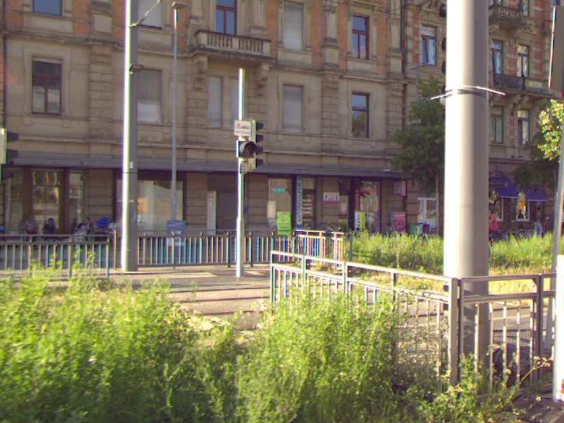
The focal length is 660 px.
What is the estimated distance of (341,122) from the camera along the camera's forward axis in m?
34.1

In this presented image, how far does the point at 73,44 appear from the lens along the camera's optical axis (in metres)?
28.5

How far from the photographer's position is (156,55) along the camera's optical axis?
30.0 m

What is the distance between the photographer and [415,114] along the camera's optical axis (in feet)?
99.8

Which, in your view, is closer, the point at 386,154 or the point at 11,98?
the point at 11,98

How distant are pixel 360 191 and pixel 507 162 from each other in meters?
9.53

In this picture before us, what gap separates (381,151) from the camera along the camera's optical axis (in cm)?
3486

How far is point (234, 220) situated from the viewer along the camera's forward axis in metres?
32.0

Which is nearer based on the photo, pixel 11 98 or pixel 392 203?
pixel 11 98

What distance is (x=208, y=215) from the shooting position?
31.3 meters

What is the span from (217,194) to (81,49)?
837 centimetres

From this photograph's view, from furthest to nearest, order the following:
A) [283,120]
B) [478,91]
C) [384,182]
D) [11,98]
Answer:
[384,182]
[283,120]
[11,98]
[478,91]

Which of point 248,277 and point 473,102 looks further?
point 248,277

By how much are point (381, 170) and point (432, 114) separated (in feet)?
13.4

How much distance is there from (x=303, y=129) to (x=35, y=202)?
12.9 metres

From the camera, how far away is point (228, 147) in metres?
31.4

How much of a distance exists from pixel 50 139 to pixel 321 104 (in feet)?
41.8

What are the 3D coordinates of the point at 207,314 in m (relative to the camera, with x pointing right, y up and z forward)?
(-0.97, -1.33, 9.06)

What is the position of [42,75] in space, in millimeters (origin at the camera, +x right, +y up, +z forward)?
(-9761, 5383, 28304)

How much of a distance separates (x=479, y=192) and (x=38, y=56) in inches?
1040

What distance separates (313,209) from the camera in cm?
3352

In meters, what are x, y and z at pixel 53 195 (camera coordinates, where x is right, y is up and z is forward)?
(-9.99, 0.69, 30.39)

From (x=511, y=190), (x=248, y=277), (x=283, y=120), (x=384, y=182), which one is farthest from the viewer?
(x=511, y=190)
